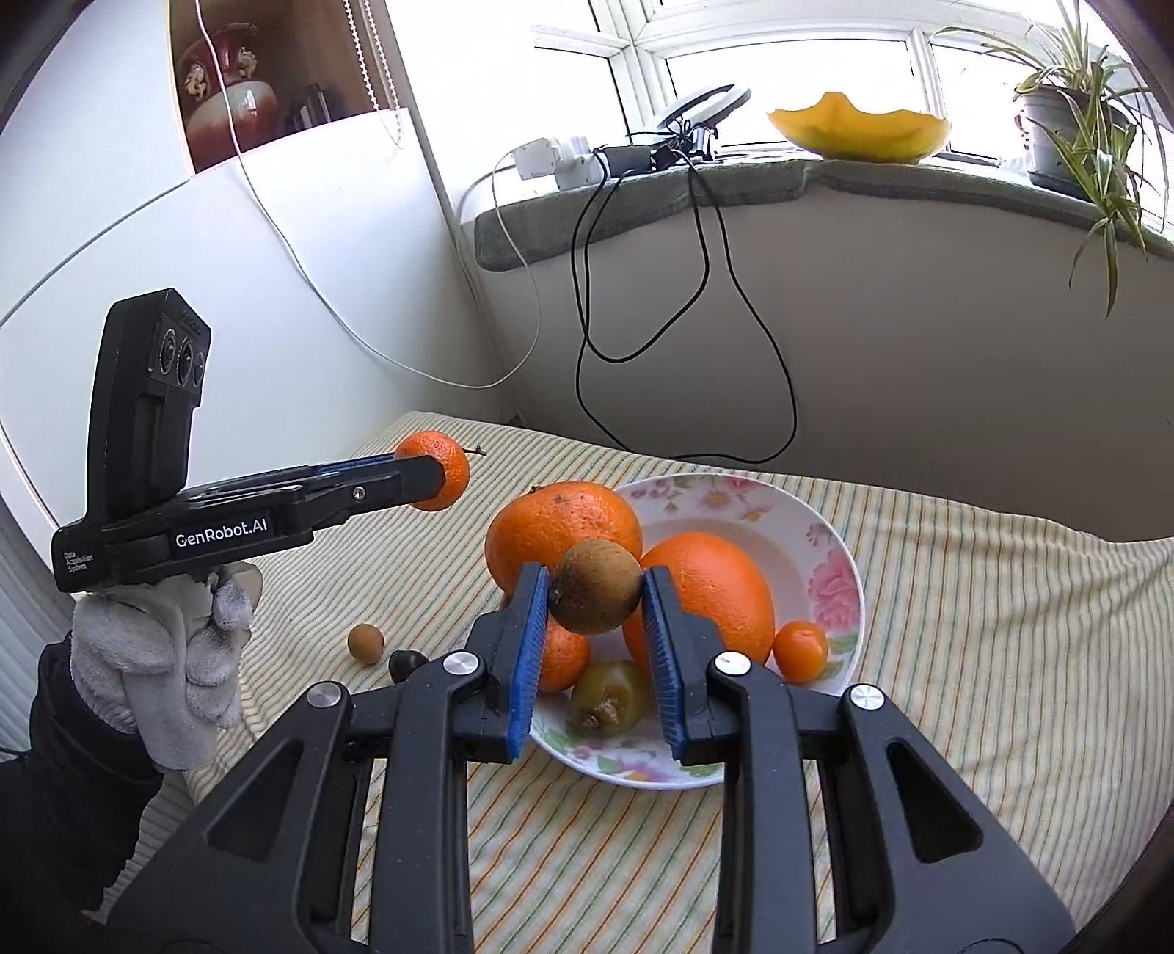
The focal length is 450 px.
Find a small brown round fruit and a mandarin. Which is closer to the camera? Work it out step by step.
Small brown round fruit: pixel (596, 587), depth ≈ 11.3 cm
Mandarin: pixel (445, 452), depth ≈ 19.1 cm
Comparison: 11.3 < 19.1
Answer: small brown round fruit
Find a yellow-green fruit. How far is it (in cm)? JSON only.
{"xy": [613, 696], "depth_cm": 16.0}
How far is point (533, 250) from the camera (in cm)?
49.4
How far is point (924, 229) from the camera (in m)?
0.26
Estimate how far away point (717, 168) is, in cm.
33.8
